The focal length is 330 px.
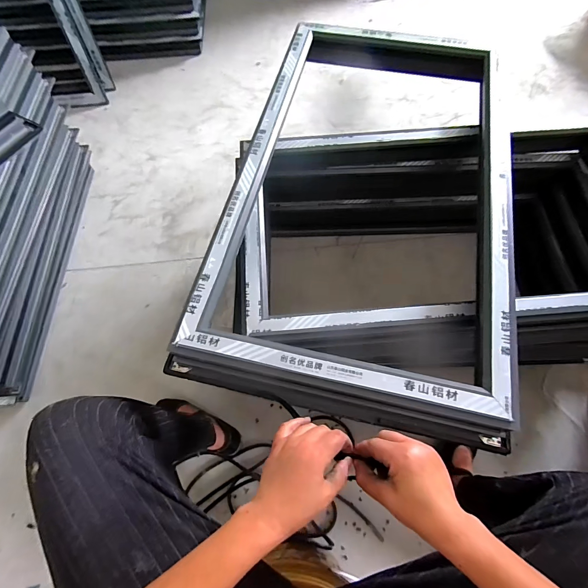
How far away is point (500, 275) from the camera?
520mm

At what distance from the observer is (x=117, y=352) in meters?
0.969

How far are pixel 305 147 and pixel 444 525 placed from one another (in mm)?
747

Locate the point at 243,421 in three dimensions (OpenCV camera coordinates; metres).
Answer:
(-0.141, 0.360, 0.898)

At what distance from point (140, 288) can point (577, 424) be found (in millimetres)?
1317

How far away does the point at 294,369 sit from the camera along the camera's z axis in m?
0.463

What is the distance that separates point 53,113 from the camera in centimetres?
105.8

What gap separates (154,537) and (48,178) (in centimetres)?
109.4

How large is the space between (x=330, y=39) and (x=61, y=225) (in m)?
0.974

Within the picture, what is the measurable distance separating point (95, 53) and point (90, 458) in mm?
1693

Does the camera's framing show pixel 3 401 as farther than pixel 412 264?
No

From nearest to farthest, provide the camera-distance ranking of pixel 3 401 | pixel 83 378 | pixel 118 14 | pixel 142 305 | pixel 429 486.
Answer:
pixel 429 486 < pixel 3 401 < pixel 83 378 < pixel 142 305 < pixel 118 14

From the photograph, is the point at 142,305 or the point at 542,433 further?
the point at 142,305

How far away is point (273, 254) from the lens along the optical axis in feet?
3.556

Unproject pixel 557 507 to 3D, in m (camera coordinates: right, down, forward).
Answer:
(0.310, 0.253, 0.372)

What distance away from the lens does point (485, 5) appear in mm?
1767

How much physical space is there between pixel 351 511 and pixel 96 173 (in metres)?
1.448

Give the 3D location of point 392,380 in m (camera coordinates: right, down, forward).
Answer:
(0.137, 0.123, 0.452)

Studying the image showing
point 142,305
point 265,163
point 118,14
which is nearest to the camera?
point 265,163

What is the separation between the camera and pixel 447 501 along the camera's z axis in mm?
322

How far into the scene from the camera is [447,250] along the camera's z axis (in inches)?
41.42

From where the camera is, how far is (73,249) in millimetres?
1140

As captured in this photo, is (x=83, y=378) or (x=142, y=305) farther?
(x=142, y=305)
